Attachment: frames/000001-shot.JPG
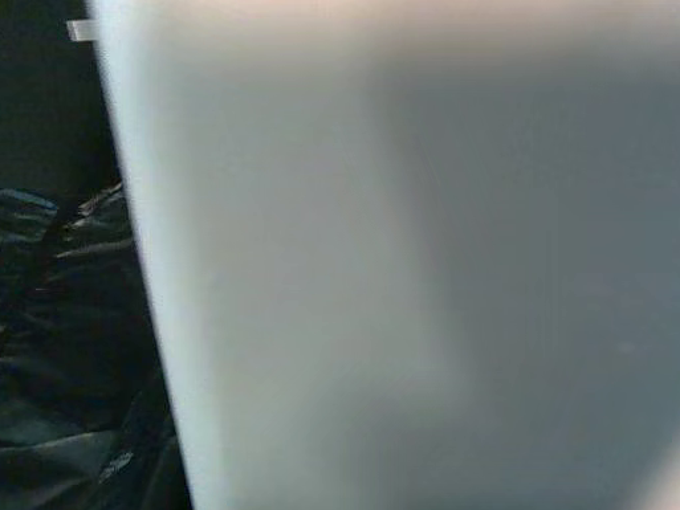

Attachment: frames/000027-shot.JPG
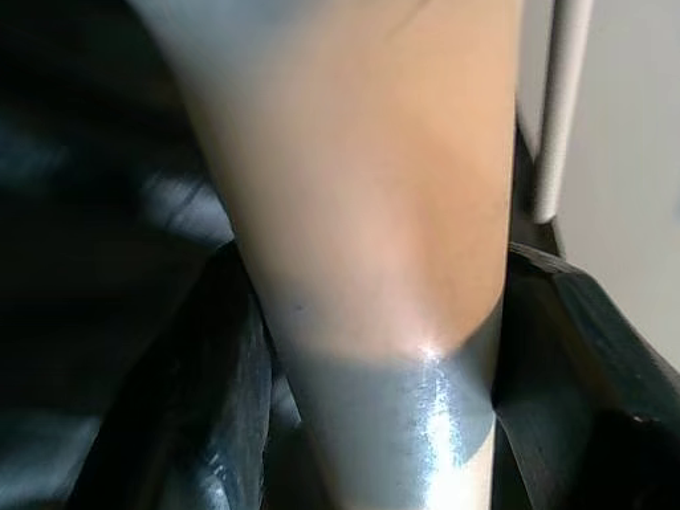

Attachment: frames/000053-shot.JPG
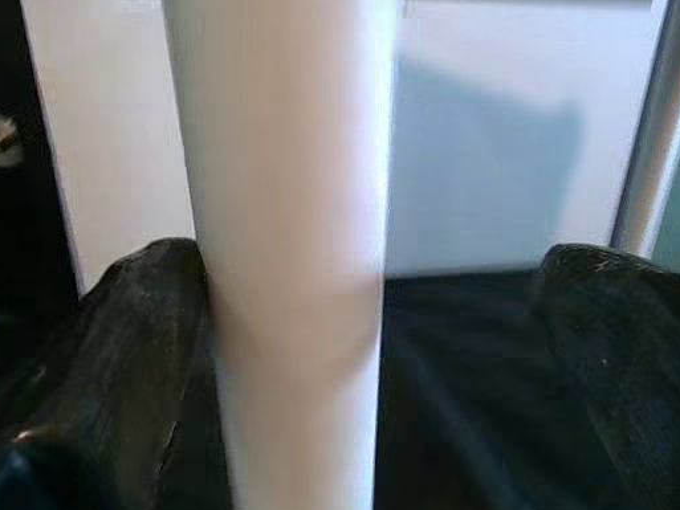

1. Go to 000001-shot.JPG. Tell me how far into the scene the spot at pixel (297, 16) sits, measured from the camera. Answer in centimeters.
about 4.0 cm
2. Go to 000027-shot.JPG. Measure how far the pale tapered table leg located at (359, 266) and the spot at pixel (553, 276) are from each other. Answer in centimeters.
about 2.9 cm
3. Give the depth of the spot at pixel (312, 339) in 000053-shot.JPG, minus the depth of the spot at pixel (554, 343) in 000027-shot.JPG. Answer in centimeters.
2.3 cm
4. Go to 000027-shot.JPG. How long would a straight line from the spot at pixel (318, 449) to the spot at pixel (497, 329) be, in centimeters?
about 3.8 cm
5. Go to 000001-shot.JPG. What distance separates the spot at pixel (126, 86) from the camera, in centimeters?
about 4.4 cm
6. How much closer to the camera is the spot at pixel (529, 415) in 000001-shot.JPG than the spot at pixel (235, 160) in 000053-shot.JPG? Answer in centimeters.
2.9 cm
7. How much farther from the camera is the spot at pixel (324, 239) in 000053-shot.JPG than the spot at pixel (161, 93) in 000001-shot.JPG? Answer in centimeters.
4.0 cm
